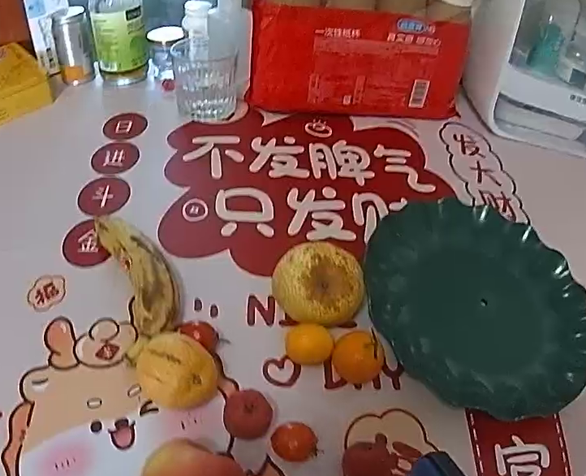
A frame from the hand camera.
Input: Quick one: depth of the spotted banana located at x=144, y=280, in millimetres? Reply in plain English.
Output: From where the picture was taken, the spotted banana located at x=144, y=280 is about 377 mm away.
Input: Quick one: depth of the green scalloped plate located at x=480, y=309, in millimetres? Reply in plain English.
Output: From where the picture was taken, the green scalloped plate located at x=480, y=309 is about 430 mm away.
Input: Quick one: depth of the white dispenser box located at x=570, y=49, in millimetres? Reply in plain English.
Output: From where the picture was taken, the white dispenser box located at x=570, y=49 is about 572 mm away.
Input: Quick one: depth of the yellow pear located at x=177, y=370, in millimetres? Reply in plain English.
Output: From where the picture was taken, the yellow pear located at x=177, y=370 is about 306 mm away.
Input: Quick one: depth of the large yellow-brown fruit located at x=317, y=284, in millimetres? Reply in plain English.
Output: From where the picture was taken, the large yellow-brown fruit located at x=317, y=284 is about 373 mm away.
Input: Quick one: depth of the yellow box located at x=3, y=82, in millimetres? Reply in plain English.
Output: From where the picture was taken, the yellow box located at x=3, y=82 is about 571 mm away.
